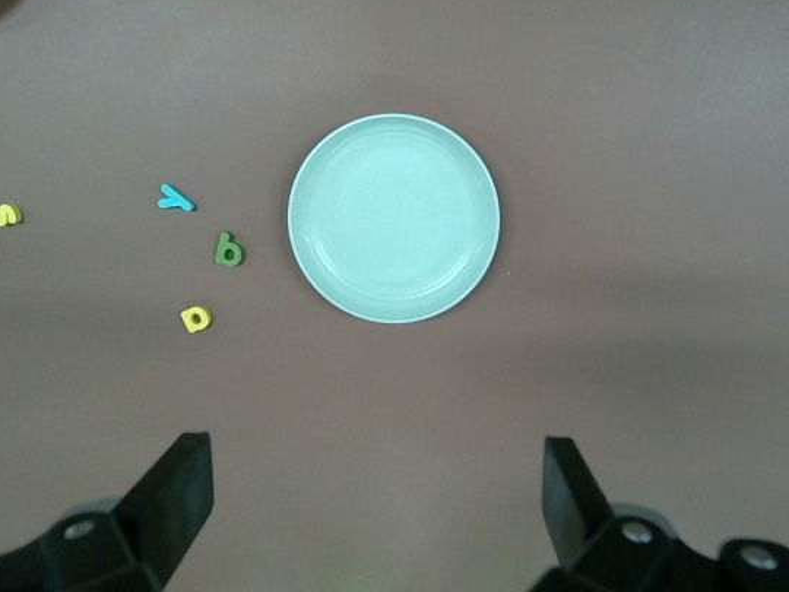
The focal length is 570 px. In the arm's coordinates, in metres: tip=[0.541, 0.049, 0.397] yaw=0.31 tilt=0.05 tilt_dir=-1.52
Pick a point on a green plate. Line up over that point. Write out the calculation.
Green plate: pixel (395, 218)
Where the gripper would land: (410, 237)
Gap right in the picture ≈ -0.015 m
Gap up in the picture ≈ 0.019 m
Picture right, in the arm's axes = (cos(yaw), sin(yaw)) = (cos(0.31), sin(0.31)) = (0.952, 0.305)
Picture up, in the arm's axes = (-sin(yaw), cos(yaw)) = (-0.305, 0.952)
Move = gap right * picture right + gap up * picture up = -0.015 * (0.952, 0.305) + 0.019 * (-0.305, 0.952) = (-0.020, 0.014) m
Target = tip + move = (0.541, 0.049) + (-0.020, 0.014) = (0.521, 0.063) m
Distance to move = sqrt((-0.020)^2 + 0.014^2) = 0.024 m
Lined up already (within 0.02 m)? 0.024 >= 0.02, so no
